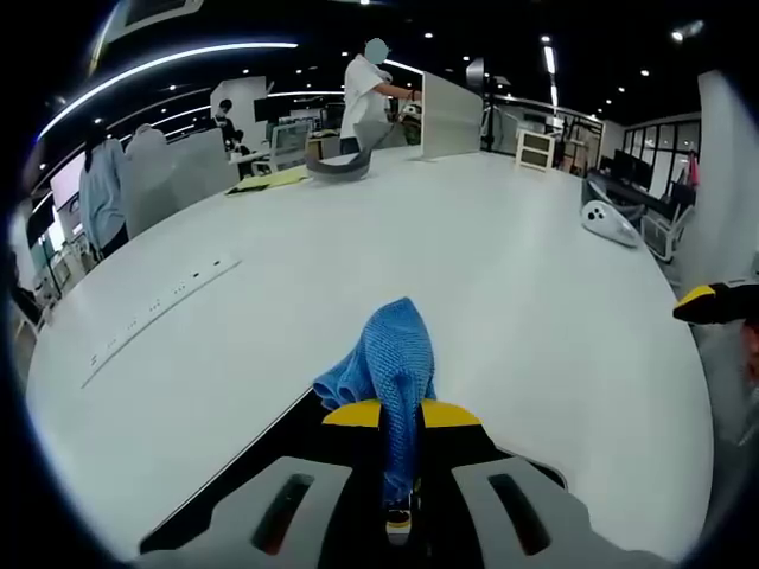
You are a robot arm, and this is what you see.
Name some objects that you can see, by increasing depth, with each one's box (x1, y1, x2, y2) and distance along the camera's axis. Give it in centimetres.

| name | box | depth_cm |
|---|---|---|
| white power strip | [82, 256, 241, 389] | 23.8 |
| gray curved object | [306, 148, 372, 183] | 55.6 |
| yellow paper | [227, 165, 308, 194] | 67.7 |
| gray office chair | [251, 121, 311, 172] | 196.4 |
| black computer monitor | [254, 97, 288, 122] | 266.3 |
| black computer monitor | [323, 102, 345, 129] | 435.6 |

